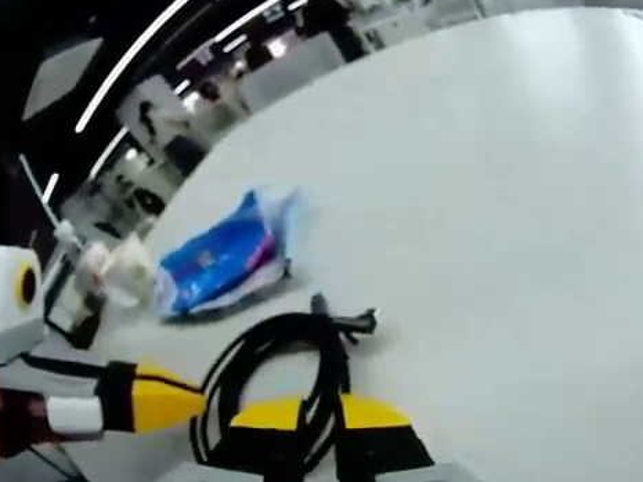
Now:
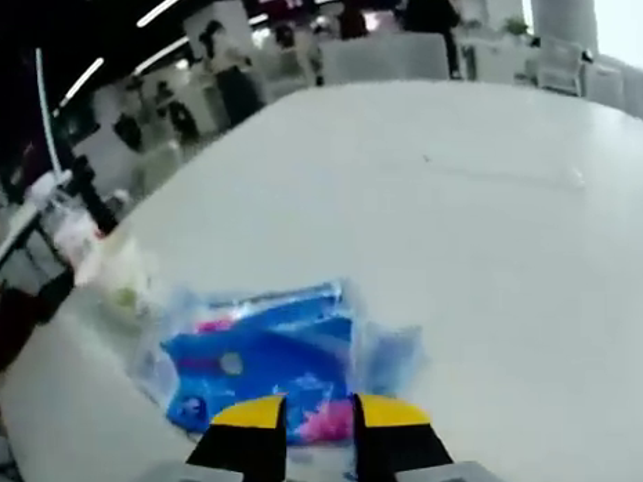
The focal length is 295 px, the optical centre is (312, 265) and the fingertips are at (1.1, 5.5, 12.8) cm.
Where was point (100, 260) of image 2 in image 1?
[115, 260]
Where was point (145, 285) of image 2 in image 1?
[151, 263]
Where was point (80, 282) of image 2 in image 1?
[104, 274]
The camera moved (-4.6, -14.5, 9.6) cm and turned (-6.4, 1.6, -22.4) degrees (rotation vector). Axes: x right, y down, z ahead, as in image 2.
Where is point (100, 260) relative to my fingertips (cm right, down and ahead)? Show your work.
Match in image 1: (115, 260)
Lens distortion: too large to triangulate
Depth by eye ≈ 23.3 cm
Right of the camera ≈ -20.8 cm
Down from the camera ≈ -0.5 cm
Offset = (right, down, depth) − fingertips = (-20.8, -0.5, 23.3) − (1.1, 5.5, 12.8) = (-21.9, -6.0, 10.5) cm
If I closed now, would that point be between the fingertips? no
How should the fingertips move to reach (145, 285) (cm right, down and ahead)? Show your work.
Match in image 1: (151, 263)
Lens distortion: too large to triangulate
Depth by eye ≈ 24.5 cm
Right of the camera ≈ -15.7 cm
Down from the camera ≈ 1.9 cm
Offset = (right, down, depth) − fingertips = (-15.7, 1.9, 24.5) − (1.1, 5.5, 12.8) = (-16.8, -3.6, 11.7) cm
If I closed now, would that point be between the fingertips? no
